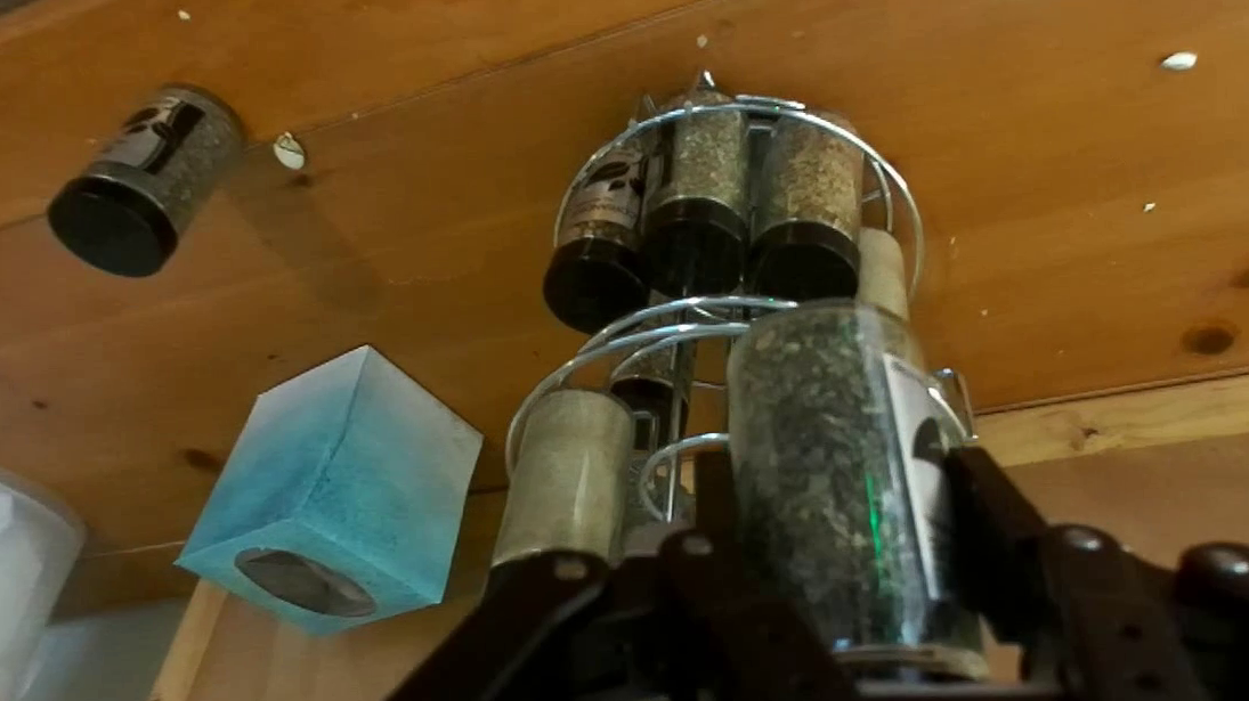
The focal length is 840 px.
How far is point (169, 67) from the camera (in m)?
0.394
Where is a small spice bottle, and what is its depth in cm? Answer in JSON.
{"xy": [810, 186], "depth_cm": 33.7}
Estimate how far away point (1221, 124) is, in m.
0.379
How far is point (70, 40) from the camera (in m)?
0.387
